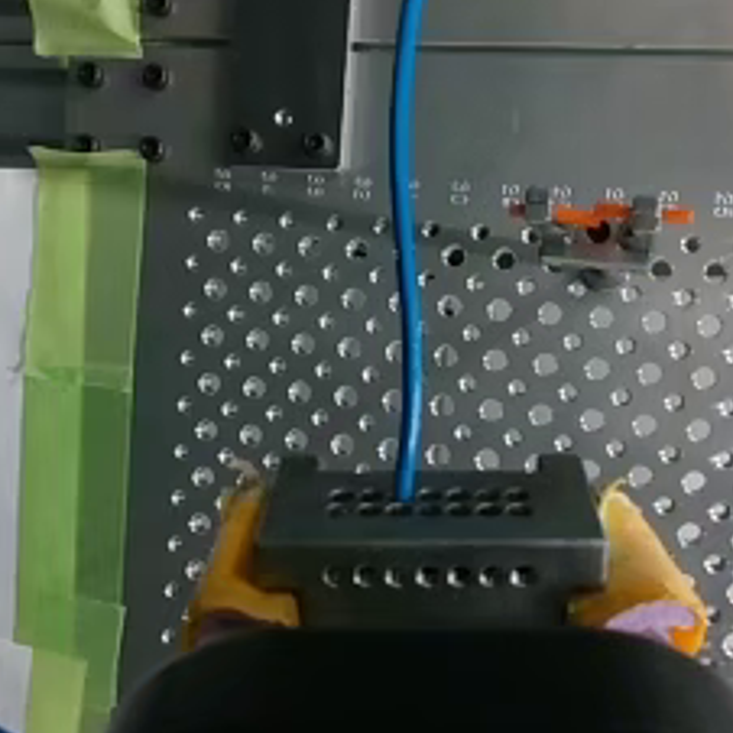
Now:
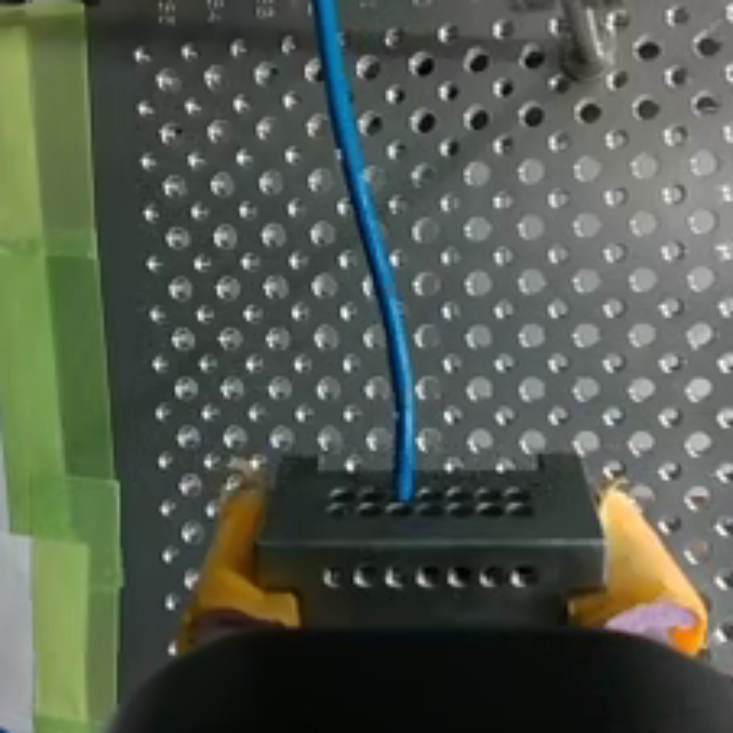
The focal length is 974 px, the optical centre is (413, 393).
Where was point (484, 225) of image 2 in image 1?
[497, 407]
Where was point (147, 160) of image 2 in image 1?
[189, 309]
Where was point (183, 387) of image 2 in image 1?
[196, 522]
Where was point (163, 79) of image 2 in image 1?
[214, 238]
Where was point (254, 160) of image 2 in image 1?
[289, 321]
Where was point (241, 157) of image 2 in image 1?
[277, 317]
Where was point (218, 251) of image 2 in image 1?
[246, 400]
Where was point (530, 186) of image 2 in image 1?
[543, 378]
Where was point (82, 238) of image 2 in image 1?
[119, 372]
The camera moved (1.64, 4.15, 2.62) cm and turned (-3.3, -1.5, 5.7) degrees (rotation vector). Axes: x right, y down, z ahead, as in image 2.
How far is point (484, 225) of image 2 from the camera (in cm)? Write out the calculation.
Match in image 1: (497, 407)
Lens distortion: small
Corrected for the turn = (497, 407) rotated by (3.3, 1.5, -5.7) degrees = (521, 341)
Shift in y = 341 - 225 = 116 px
Pixels from centre = 341 - 393 = -52 px
Depth = (focal length * move down - pixels from centre * move ahead) / shift = (974 * 4.15 - (-52) * 2.62) / 116 = (4042.1 - (-136.24)) / 116 = 4178.34 / 116 = 36.0 cm
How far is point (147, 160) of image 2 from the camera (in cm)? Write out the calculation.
Match in image 1: (189, 309)
Lens distortion: small
Corrected for the turn = (189, 309) rotated by (3.3, 1.5, -5.7) degrees = (204, 274)
Shift in y = 274 - 160 = 114 px
Pixels from centre = 274 - 393 = -119 px
Depth = (focal length * move down - pixels from centre * move ahead) / shift = (974 * 4.15 - (-119) * 2.62) / 114 = (4042.1 - (-311.78)) / 114 = 4353.88 / 114 = 38.2 cm
